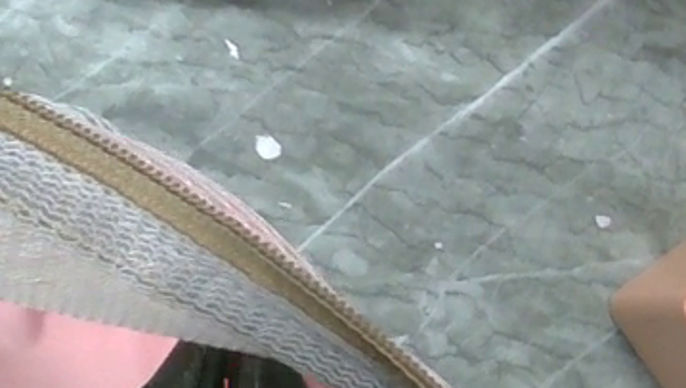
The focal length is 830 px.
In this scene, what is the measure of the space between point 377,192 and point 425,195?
1.4 centimetres

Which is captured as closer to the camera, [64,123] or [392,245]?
[64,123]

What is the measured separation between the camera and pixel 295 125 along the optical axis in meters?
0.237

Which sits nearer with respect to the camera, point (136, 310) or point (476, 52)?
point (136, 310)

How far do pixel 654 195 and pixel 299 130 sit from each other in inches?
4.09

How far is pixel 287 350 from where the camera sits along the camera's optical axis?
0.324ft

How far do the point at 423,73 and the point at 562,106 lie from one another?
0.041 metres

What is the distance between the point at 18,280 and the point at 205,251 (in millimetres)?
26

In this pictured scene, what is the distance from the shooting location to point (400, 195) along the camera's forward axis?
23.8 cm

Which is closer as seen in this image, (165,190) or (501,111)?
(165,190)

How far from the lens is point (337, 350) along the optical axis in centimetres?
9.8

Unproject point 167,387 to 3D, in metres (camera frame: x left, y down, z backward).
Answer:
(0.024, 0.026, -0.108)

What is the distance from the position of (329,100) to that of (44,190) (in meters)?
0.152

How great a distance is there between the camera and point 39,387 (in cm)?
20.8

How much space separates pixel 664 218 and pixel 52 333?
0.174m

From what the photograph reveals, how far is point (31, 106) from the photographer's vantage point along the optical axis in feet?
0.300

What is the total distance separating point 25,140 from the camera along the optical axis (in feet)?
0.294

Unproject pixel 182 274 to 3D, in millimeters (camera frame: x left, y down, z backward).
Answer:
(19, 9, -96)

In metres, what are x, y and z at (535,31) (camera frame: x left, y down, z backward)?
(-0.055, -0.047, -0.249)

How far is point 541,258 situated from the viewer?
0.240 metres

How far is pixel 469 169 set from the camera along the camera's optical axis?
241mm
